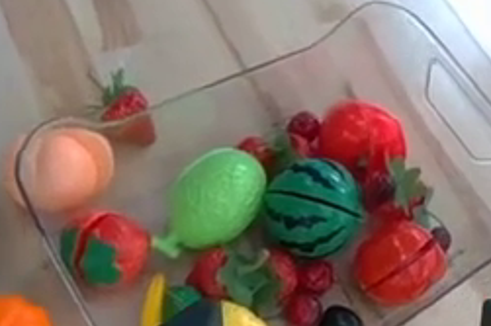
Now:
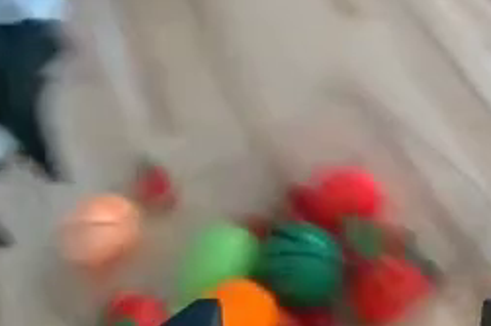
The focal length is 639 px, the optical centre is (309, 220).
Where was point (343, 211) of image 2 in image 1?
[373, 160]
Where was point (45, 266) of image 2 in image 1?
out of view
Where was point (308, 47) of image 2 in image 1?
out of view
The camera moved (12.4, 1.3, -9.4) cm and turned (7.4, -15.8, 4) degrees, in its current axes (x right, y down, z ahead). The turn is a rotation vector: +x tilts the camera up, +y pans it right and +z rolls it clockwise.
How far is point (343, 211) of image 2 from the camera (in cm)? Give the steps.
In image 1: (373, 160)
Lens distortion: small
Corrected for the turn = (373, 160) rotated by (-7.4, 15.8, -4) degrees = (559, 231)
Disparity in x = 559 - 343 = 216 px
Pixels from centre = 559 - 309 = 250 px
Depth = (focal length · move right - pixels from centre · move ahead) / disparity = (639 · 12.4 - 250 · (-9.4)) / 216 = (7923.6 - (-2350)) / 216 = 10273.6 / 216 = 47.6 cm
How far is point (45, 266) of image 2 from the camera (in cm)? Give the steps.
In image 1: out of view, so can't triangulate
Estimated depth ≈ 50.3 cm
